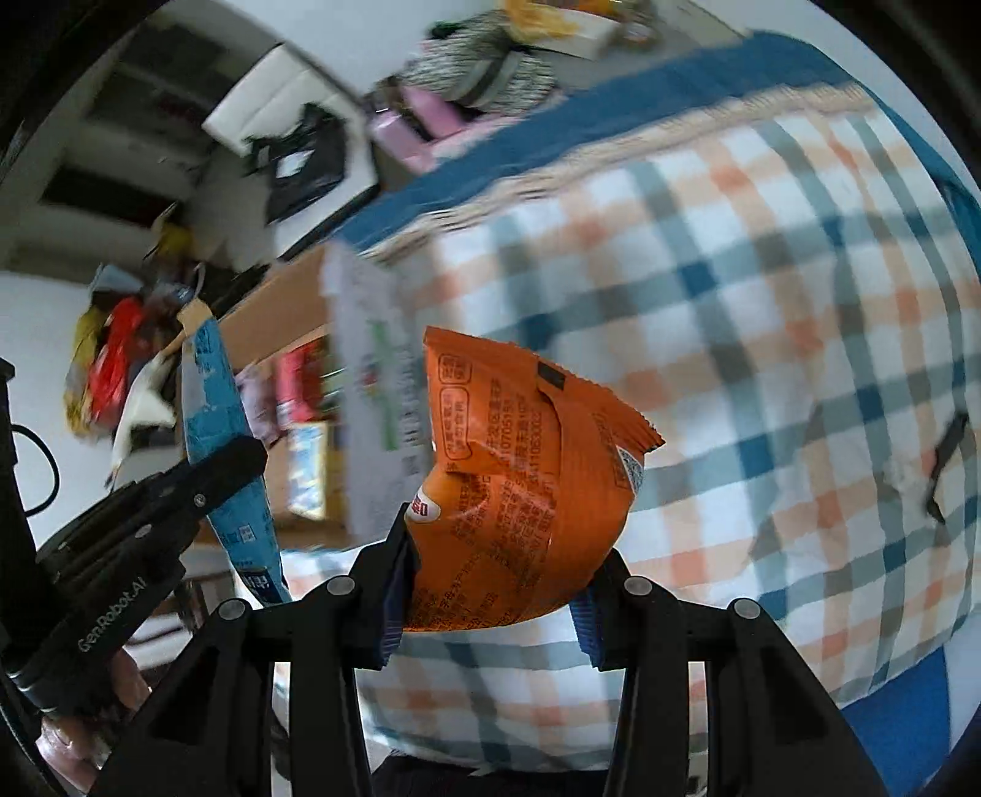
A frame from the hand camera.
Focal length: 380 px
Tell me which of the checked blanket seen at (x=758, y=266) and the orange snack packet seen at (x=522, y=504) sits nearer to the lens.
orange snack packet
How wide is the orange snack packet seen at (x=522, y=504) where the fingers would close on it (millimetres)? Leave out the unit.
47
The orange snack packet seen at (x=522, y=504) is how far from the checked blanket seen at (x=758, y=266) (millimetres)? Leave out the unit.
286
